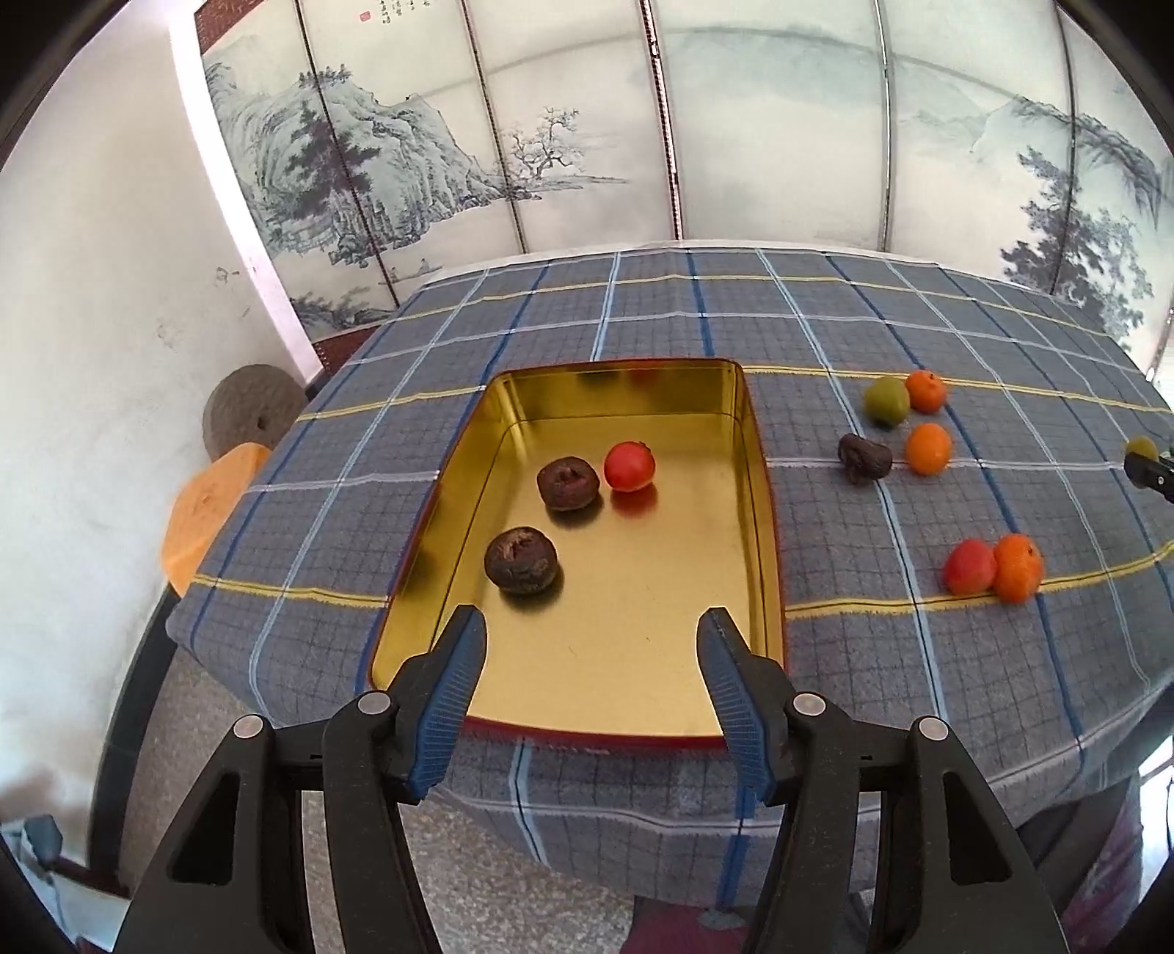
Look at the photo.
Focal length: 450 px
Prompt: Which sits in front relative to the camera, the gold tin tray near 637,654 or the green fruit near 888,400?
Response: the gold tin tray

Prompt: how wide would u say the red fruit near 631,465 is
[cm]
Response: 3.2 cm

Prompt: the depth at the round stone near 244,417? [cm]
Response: 121.8 cm

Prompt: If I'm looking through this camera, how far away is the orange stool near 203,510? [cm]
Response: 64.7 cm

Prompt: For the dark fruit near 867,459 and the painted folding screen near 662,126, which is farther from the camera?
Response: the painted folding screen

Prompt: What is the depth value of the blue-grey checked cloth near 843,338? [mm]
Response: 371 mm

